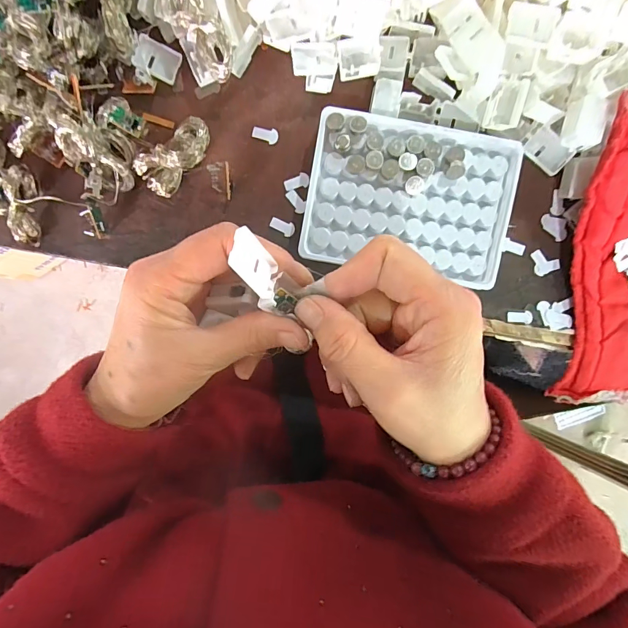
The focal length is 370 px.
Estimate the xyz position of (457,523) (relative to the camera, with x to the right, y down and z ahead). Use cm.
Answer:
(7.9, 11.5, 20.1)

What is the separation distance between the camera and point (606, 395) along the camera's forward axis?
28.6 centimetres

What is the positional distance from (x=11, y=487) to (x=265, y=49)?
29.9 centimetres

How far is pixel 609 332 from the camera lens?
0.267 metres

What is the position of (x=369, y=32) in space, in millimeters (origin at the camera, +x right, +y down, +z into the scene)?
(33, -170, 243)

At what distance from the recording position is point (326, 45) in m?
0.252

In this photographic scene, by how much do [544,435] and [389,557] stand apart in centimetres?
73.1

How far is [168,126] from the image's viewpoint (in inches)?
10.17

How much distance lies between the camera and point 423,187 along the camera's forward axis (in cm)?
25.1

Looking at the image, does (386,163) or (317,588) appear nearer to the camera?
(317,588)

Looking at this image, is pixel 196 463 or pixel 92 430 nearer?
pixel 92 430

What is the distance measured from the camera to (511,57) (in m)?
0.238

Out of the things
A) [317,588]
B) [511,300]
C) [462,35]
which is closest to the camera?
[317,588]

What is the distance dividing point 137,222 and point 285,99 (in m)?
0.130

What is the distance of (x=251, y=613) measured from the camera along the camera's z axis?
173mm

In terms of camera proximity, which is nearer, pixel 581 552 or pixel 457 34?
pixel 581 552

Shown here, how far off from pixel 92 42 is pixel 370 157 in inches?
7.29

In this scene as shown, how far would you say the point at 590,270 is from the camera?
26.5cm

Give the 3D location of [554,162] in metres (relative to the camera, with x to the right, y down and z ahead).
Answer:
(0.153, -0.096, 0.254)

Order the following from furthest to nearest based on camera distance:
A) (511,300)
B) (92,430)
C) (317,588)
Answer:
(511,300) → (317,588) → (92,430)

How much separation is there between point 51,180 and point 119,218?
55mm

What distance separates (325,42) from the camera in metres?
0.251

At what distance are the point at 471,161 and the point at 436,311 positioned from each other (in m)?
0.145
